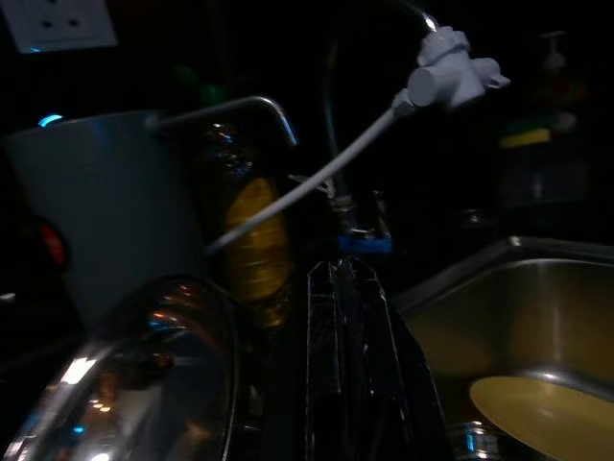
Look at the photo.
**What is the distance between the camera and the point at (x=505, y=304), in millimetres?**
509 millimetres

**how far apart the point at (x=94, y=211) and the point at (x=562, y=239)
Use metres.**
0.56 metres

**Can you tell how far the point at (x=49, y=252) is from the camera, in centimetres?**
29 centimetres

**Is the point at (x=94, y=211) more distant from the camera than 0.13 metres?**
yes

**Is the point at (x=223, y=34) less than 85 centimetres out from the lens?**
yes

